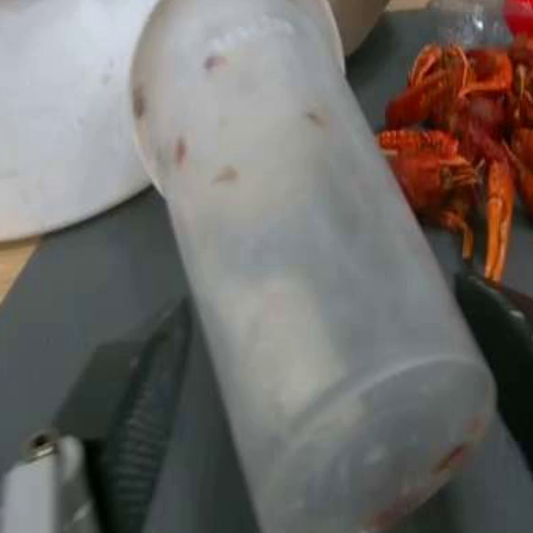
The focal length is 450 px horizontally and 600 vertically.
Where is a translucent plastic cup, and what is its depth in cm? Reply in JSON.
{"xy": [303, 243], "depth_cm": 10.2}
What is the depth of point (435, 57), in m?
0.25
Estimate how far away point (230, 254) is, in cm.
11.3
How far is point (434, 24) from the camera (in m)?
0.36
